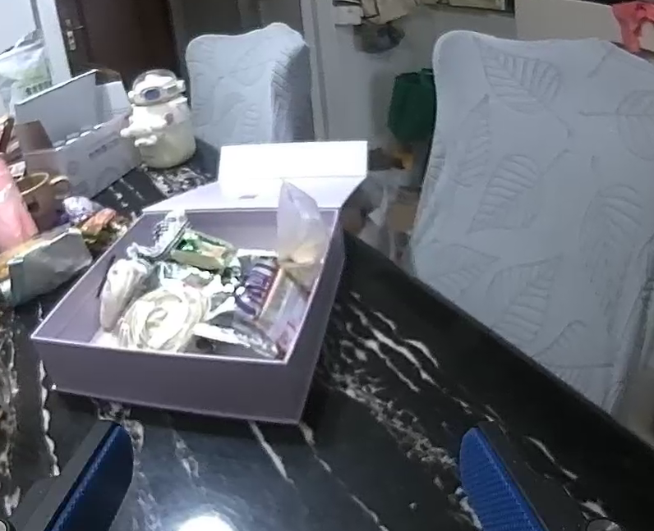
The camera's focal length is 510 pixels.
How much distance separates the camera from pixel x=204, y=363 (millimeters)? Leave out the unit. 327
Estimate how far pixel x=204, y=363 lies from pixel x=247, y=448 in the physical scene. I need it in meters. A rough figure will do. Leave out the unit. 0.07
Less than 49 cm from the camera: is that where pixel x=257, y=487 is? Yes.
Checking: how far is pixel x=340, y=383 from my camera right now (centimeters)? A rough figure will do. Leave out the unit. 37
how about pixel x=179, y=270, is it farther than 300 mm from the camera Yes.
